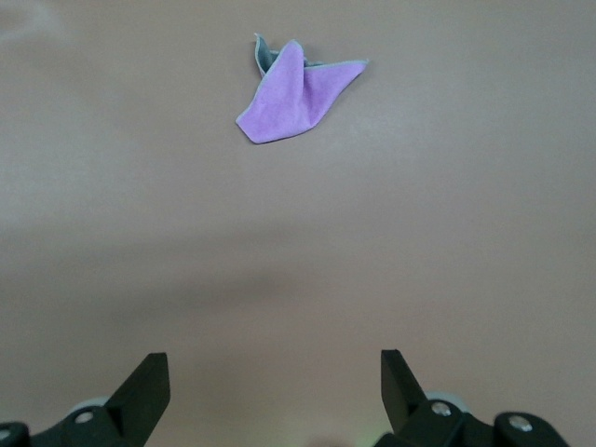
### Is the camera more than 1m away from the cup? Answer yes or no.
The camera can't see the cup from here.

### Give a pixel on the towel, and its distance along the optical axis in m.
(295,97), 0.605m

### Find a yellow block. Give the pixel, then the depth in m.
No yellow block in view, so I can't say.

